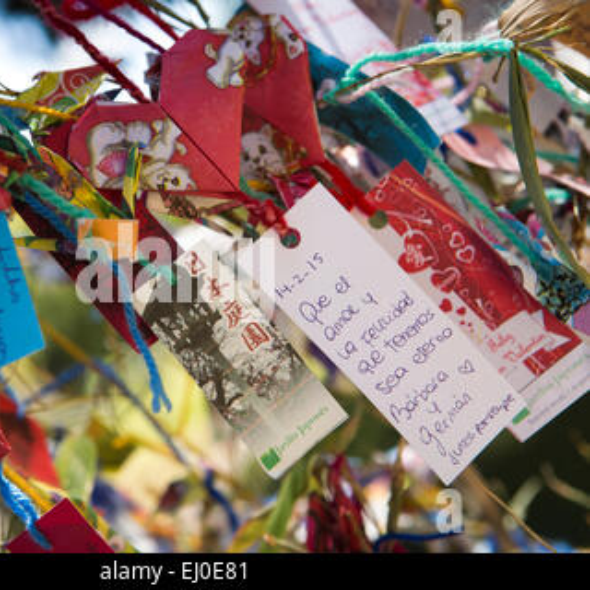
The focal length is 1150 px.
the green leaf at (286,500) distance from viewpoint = 50.7 cm.
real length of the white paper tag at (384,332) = 10.8 cm.
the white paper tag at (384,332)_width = 3.9 cm.
